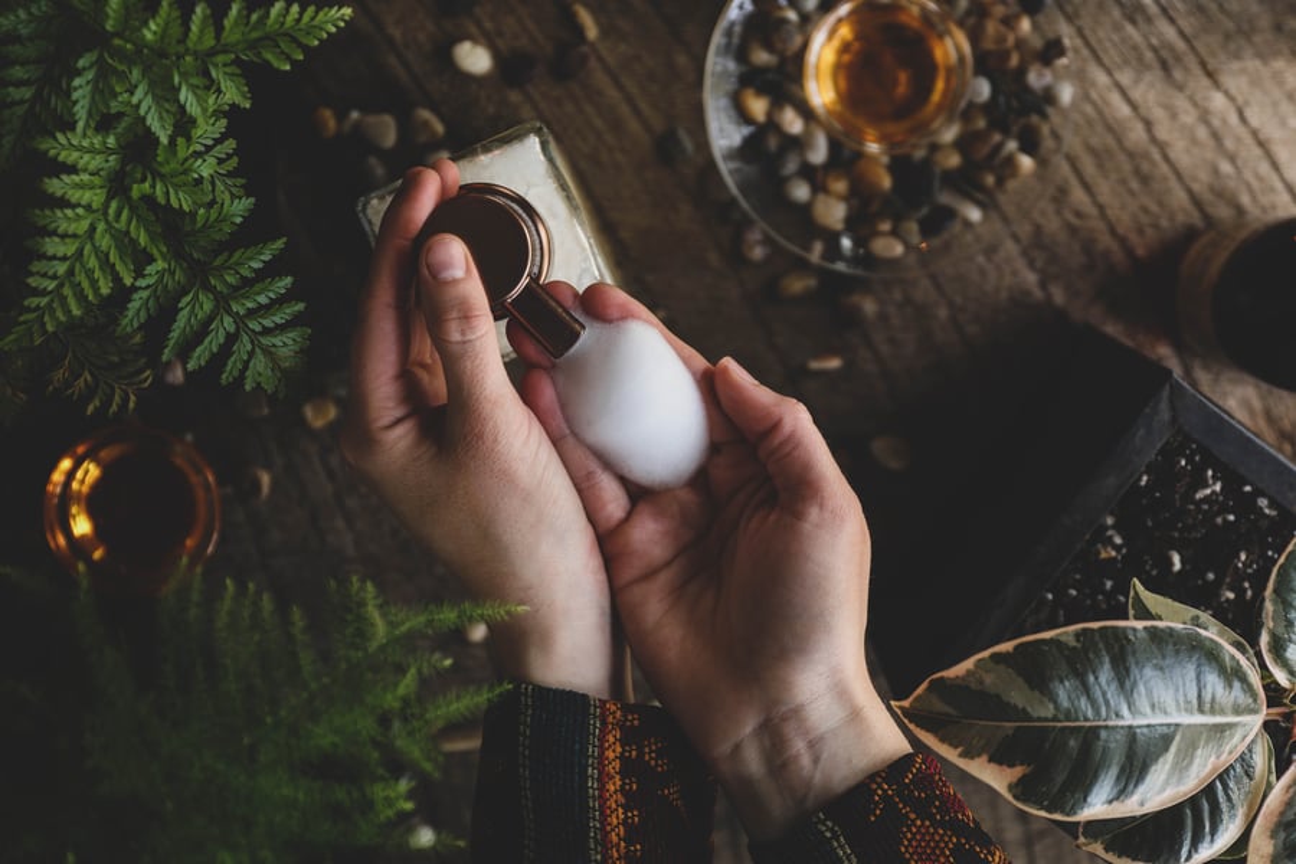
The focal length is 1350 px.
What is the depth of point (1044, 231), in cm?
57.6
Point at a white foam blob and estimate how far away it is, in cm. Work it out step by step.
Position in the image: (634, 403)
Edge pixels: (582, 317), (687, 481)
Span in the image = sqrt((687 - 582)**2 + (481 - 317)**2) = 195 px
Actual span ~ 7.0 cm
Depth = focal length * actual span / span in the image = 1350 * 7.0 / 195 = 48.5 cm
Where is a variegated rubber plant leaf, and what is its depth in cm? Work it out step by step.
Position in the image: (1093, 716)
Edge pixels: (909, 725), (1263, 707)
Span in the image = sqrt((1263 - 909)**2 + (725 - 707)**2) = 354 px
Actual span ~ 11.5 cm
Depth = focal length * actual span / span in the image = 1350 * 11.5 / 354 = 43.9 cm
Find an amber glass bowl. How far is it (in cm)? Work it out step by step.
Position in the image: (131, 509)
Edge pixels: (45, 510), (219, 509)
Span in the image = sqrt((219 - 45)**2 + (510 - 509)**2) = 174 px
Actual span ~ 6.7 cm
Depth = focal length * actual span / span in the image = 1350 * 6.7 / 174 = 52.0 cm
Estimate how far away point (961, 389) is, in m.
0.583
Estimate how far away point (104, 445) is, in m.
0.526
